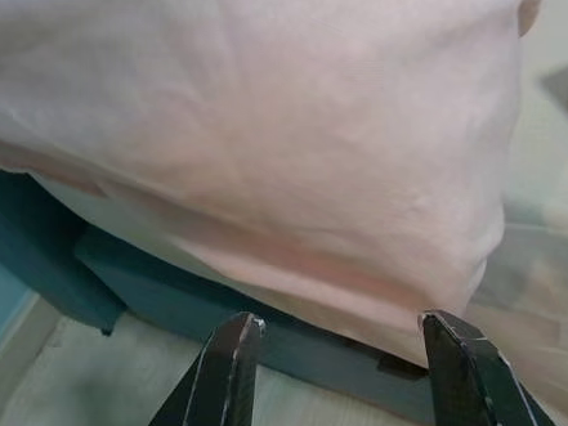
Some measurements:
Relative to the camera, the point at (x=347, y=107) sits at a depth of sixteen centimetres.
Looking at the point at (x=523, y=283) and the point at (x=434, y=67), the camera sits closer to the point at (x=434, y=67).
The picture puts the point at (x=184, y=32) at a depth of sixteen centimetres.
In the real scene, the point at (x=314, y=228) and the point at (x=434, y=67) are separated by seven centimetres, point to point.
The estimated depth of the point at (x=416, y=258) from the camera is eighteen centimetres.
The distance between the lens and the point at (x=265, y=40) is sixteen centimetres.
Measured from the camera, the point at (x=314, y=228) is nineteen centimetres away.
